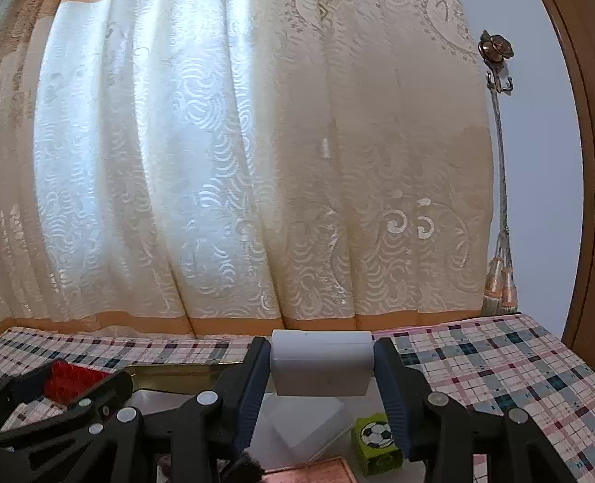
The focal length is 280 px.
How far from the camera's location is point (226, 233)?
0.350 metres

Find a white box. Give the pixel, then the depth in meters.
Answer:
(322, 362), 0.105 meters

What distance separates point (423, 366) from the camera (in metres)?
0.281

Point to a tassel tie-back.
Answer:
[500, 277]

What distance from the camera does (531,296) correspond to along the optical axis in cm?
39.9

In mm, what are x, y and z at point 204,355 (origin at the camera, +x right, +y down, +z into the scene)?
(-131, 154, 352)

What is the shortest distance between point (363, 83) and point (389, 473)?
1.281 ft

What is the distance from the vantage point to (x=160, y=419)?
65 mm

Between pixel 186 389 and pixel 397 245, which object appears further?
pixel 397 245

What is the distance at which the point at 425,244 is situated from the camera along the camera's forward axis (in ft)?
1.103

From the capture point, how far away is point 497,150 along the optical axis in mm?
353

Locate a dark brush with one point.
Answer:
[244,474]

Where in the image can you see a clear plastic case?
(308, 423)

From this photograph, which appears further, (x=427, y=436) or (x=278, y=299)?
(x=278, y=299)

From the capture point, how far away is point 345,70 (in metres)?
0.290

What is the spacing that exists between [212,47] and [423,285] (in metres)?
0.431

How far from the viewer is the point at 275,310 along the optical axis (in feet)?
1.254

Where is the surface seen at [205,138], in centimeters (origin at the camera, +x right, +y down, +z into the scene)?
(-11.4, -12.8, 31.8)

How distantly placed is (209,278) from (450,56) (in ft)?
1.453

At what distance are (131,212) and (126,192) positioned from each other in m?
0.030

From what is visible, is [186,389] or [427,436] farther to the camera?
[186,389]
